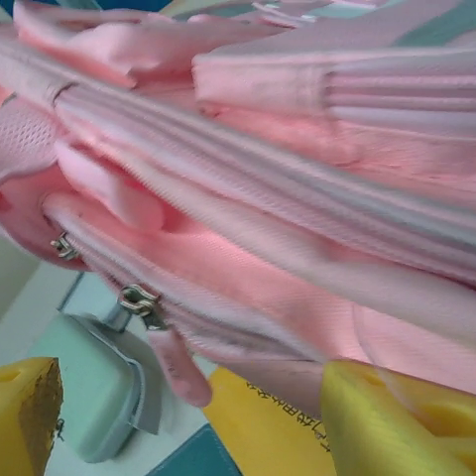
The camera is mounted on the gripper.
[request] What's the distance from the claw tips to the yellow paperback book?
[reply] 15.0 cm
